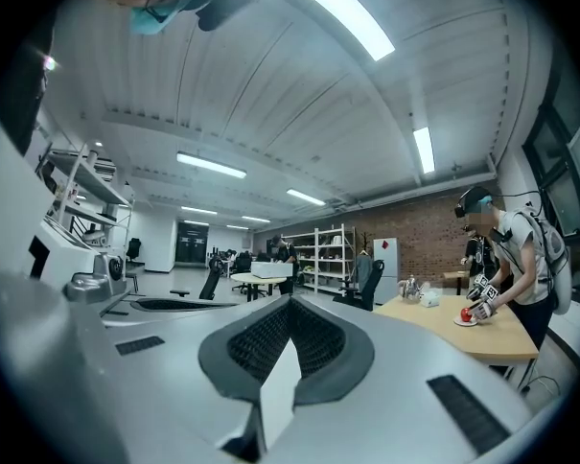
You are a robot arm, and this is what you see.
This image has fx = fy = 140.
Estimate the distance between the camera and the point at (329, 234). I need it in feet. Its depth is about 14.5 feet.
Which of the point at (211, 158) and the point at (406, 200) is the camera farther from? The point at (406, 200) is the farther one.
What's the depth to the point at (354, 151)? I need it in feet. Roughly 7.1 feet from the viewpoint.
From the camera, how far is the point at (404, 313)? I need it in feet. The point at (404, 313) sits about 2.6 feet away.
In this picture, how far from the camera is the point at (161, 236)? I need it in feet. 16.3 feet, roughly.
